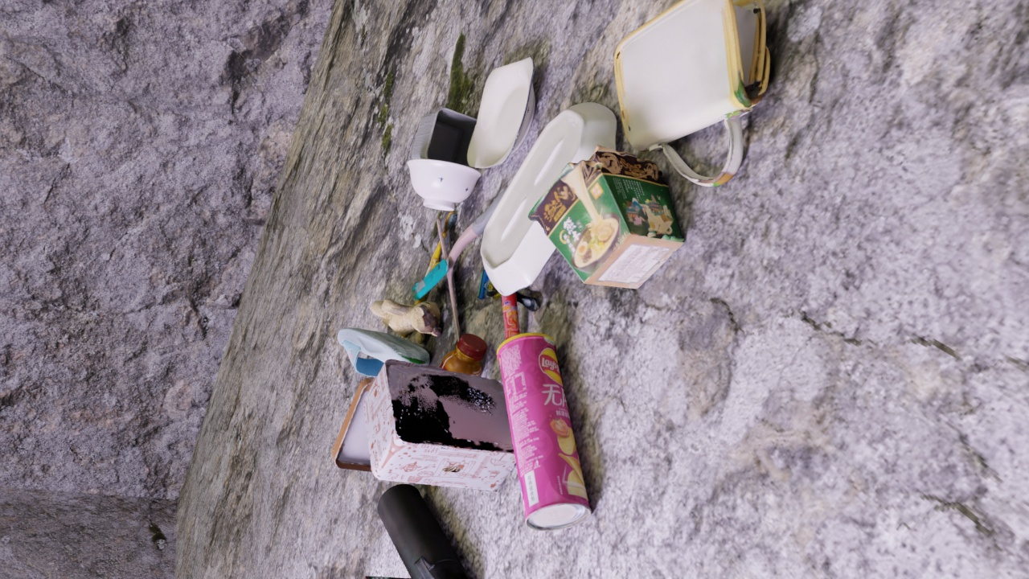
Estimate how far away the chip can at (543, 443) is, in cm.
81.4
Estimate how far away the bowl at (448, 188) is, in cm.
116.9
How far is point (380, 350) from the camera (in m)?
1.223
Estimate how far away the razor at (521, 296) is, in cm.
99.3
